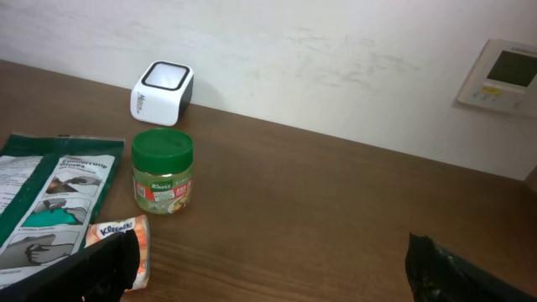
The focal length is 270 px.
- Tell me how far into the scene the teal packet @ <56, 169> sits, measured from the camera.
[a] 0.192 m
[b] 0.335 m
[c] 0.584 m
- [b]
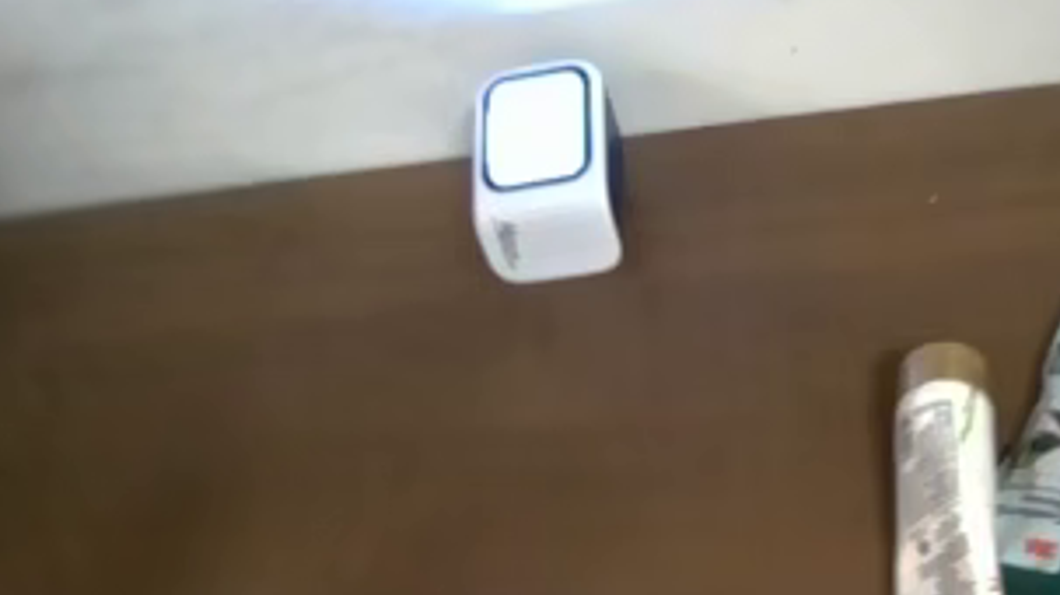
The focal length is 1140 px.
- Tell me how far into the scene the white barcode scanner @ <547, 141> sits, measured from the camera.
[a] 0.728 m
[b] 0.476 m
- [a]
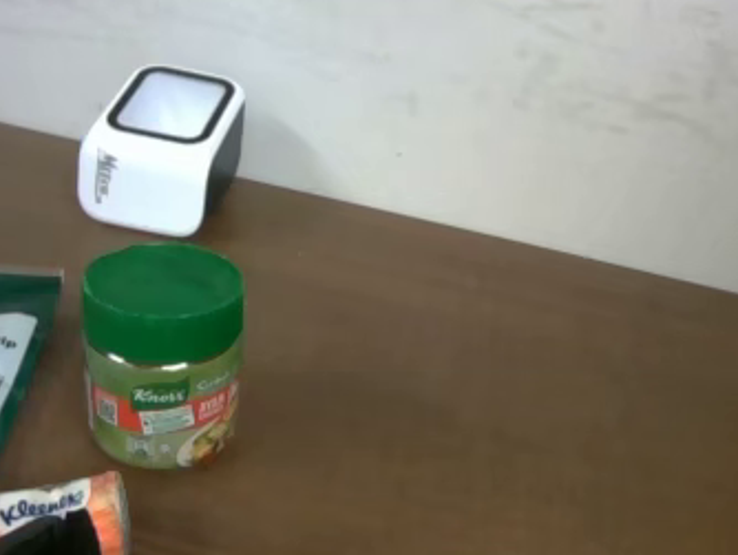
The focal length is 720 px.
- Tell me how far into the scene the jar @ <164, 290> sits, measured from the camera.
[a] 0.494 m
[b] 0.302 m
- [b]
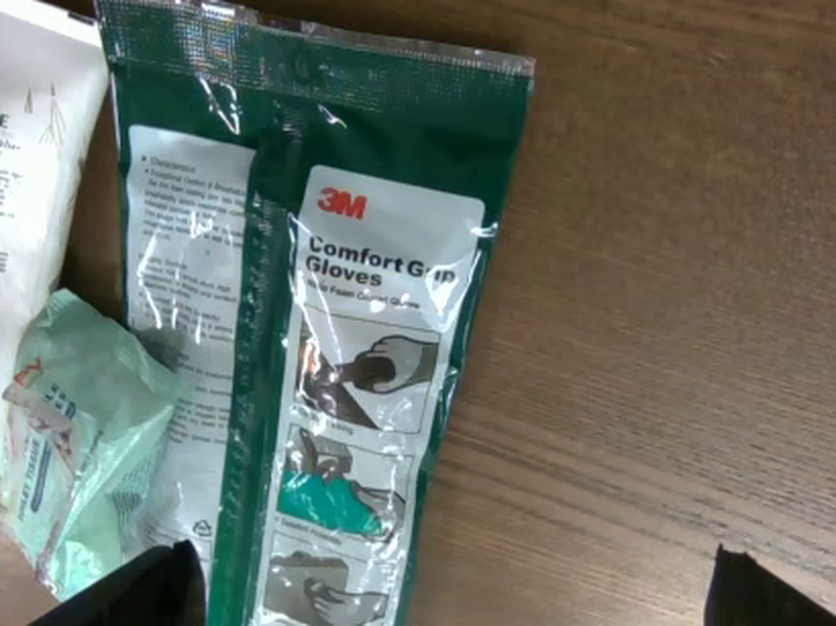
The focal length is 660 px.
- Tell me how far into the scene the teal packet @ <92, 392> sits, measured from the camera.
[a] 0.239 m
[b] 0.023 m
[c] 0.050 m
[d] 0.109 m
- [a]
